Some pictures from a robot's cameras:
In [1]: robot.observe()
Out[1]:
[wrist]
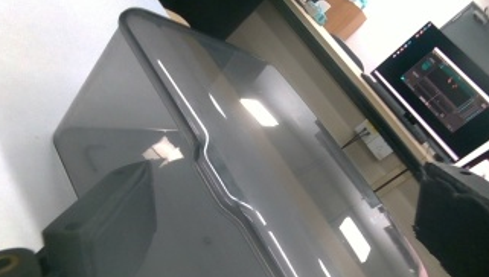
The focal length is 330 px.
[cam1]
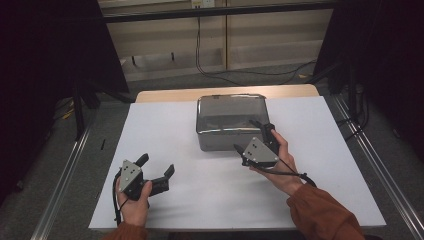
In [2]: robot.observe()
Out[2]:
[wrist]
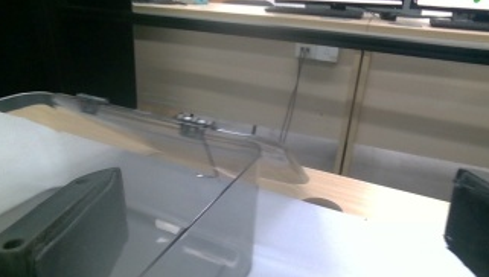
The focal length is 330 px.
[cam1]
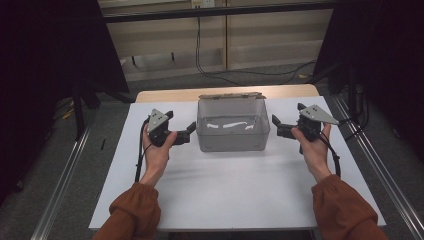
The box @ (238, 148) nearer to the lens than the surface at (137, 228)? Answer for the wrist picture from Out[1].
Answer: No
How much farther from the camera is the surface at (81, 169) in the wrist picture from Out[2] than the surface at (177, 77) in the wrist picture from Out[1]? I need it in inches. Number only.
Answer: 6.3
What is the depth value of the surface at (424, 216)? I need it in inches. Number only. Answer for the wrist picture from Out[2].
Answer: 13.4
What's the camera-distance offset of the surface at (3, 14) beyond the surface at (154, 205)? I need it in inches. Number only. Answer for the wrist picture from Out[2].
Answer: 35.3
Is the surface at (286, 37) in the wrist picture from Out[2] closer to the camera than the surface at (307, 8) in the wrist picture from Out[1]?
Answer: Yes
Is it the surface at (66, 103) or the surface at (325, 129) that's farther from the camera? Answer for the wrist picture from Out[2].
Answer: surface at (325, 129)
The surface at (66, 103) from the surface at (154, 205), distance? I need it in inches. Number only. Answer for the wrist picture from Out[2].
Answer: 4.7
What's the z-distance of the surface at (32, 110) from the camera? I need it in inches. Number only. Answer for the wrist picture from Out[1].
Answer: 9.0
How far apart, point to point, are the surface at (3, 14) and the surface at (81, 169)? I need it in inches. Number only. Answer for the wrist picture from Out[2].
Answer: 47.1
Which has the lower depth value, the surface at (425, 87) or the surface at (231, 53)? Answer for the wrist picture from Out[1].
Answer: surface at (231, 53)
